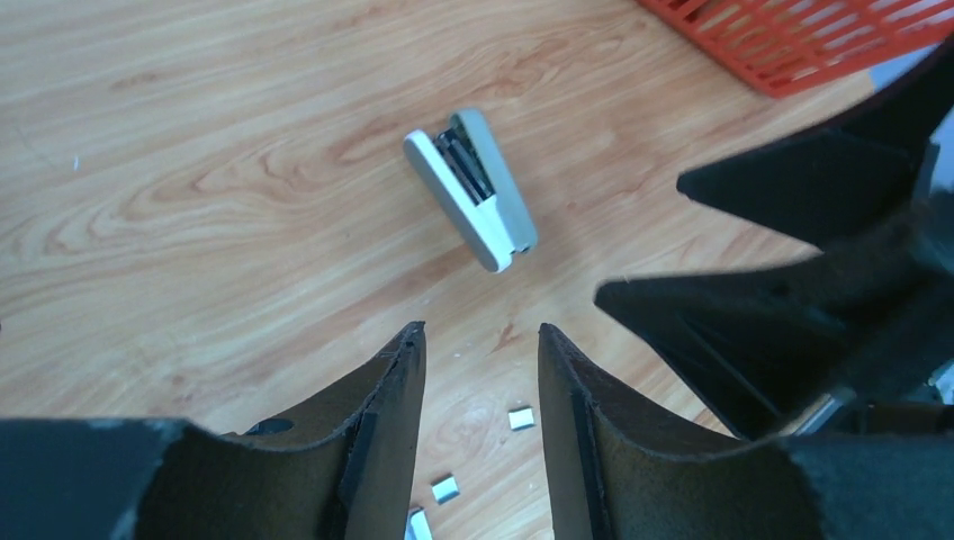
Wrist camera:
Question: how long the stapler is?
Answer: 3.8 in

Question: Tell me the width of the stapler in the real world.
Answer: 2.0 in

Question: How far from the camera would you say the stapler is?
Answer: 12.3 in

